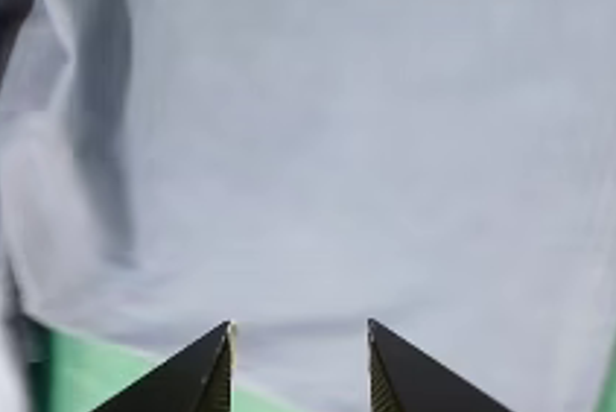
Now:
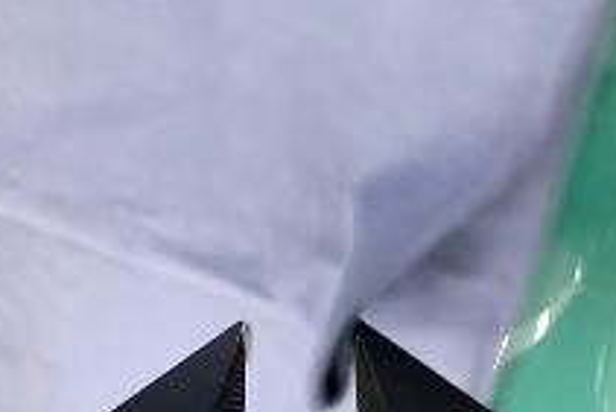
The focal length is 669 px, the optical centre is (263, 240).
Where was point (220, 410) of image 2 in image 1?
on the gripper
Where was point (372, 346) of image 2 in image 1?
on the gripper
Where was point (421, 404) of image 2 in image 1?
on the gripper
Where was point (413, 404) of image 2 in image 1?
on the gripper
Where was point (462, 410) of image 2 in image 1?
on the gripper
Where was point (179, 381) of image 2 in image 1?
on the gripper
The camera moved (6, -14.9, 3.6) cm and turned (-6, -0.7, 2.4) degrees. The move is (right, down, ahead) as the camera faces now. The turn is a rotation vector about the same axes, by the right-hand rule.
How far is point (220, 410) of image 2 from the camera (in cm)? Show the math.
Match in image 1: it moves with the camera, so can't triangulate
Depth ≈ 13.0 cm
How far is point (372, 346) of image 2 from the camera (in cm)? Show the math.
Match in image 1: it moves with the camera, so can't triangulate
Depth ≈ 15.4 cm
